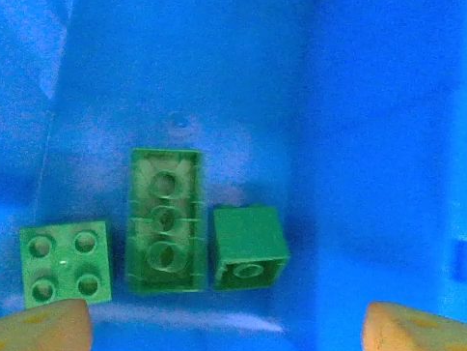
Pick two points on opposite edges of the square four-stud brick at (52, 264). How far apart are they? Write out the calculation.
True span ≈ 3.2 cm
Edges: (21, 267), (109, 261)
Span in pixels = √((109 − 21)² + (267 − 261)²) = 88 px
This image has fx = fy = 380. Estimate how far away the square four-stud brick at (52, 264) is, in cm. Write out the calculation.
Depth = focal length × true span / span in pixels = 380 × 3.2 / 88 = 13.8 cm
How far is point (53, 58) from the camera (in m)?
0.17
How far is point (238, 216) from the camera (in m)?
0.18
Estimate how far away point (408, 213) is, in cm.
11.5
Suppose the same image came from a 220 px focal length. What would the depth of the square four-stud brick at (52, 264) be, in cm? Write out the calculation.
Depth = focal length × true span / span in pixels = 220 × 3.2 / 88 = 8.0 cm
